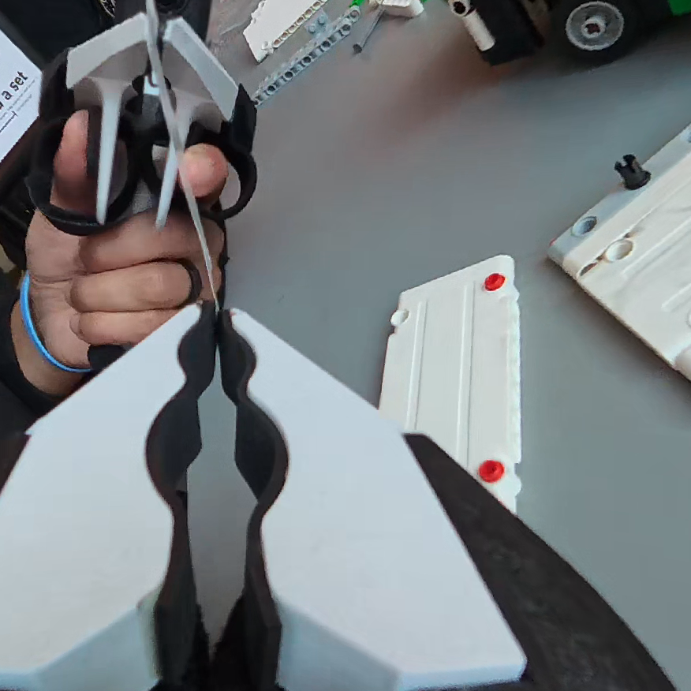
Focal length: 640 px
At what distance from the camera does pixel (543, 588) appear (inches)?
3.0 inches.
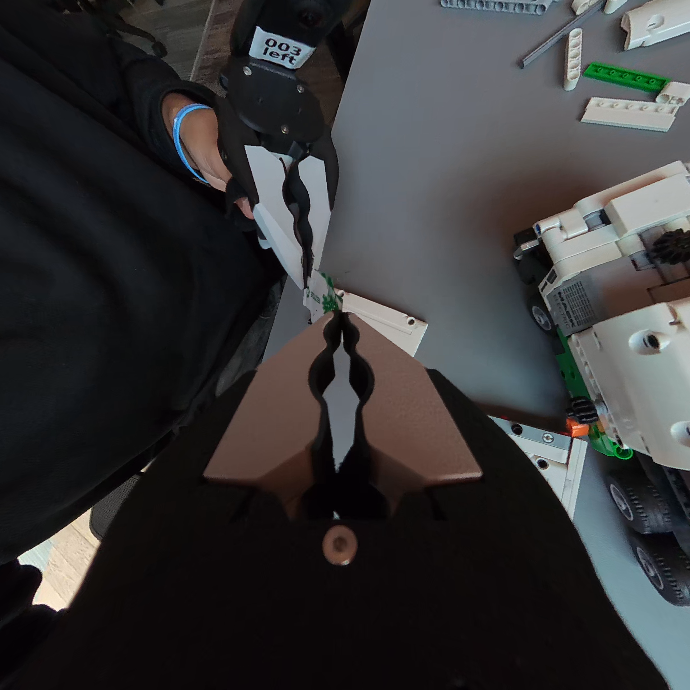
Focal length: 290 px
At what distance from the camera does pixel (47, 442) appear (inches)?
9.8 inches.
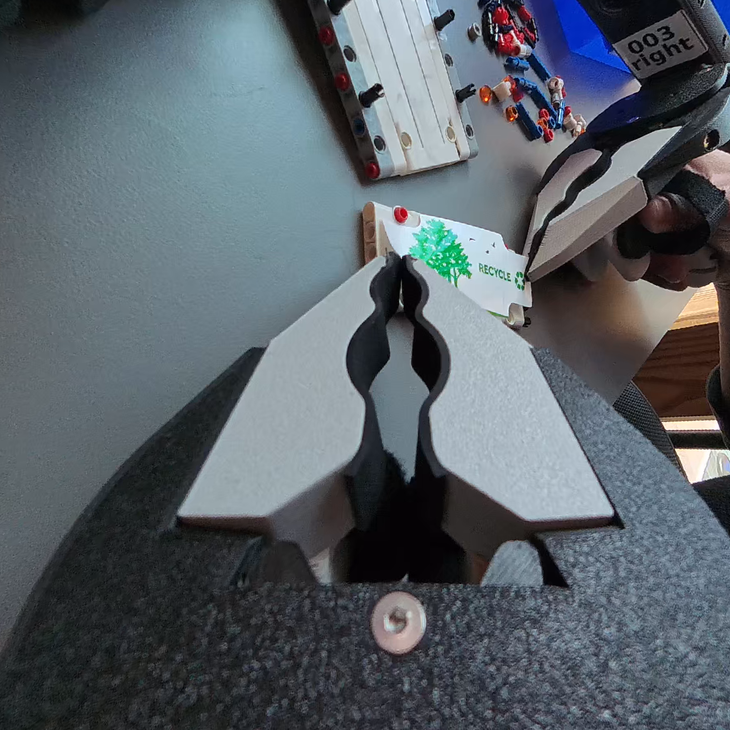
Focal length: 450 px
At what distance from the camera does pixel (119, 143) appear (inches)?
4.4 inches.
